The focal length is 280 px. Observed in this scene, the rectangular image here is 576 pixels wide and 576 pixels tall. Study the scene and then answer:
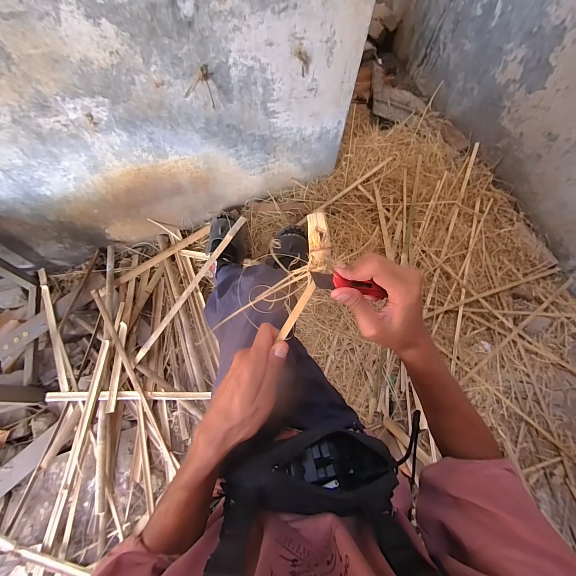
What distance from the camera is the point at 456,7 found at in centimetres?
111.9

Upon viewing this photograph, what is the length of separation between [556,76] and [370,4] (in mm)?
720

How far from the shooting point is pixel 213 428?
12.27 inches

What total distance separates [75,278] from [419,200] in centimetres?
135.6

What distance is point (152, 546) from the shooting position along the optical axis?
351mm

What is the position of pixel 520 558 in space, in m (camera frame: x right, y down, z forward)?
(0.201, 0.233, 0.243)

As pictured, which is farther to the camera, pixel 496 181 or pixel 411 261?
pixel 496 181

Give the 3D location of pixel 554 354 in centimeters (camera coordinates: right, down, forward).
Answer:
(91.9, 22.8, 97.1)

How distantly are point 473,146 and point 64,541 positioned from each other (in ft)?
6.42

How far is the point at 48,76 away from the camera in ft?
1.82

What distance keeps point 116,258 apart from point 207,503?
97.3cm

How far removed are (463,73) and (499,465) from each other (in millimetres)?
1477

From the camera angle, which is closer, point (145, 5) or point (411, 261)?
point (145, 5)

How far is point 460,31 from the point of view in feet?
3.73

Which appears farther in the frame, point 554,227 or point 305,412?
point 554,227

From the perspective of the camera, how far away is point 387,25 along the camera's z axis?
1.39 meters

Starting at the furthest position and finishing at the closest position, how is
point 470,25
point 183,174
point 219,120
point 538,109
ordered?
point 470,25, point 538,109, point 183,174, point 219,120

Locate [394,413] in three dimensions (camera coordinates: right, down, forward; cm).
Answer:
(32.8, 38.6, 86.4)

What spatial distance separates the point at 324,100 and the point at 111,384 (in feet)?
3.46

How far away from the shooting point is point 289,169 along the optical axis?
1.03m

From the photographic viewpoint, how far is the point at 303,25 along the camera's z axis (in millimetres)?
636

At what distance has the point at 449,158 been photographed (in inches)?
46.95

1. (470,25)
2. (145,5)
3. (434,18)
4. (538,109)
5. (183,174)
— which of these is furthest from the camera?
(434,18)
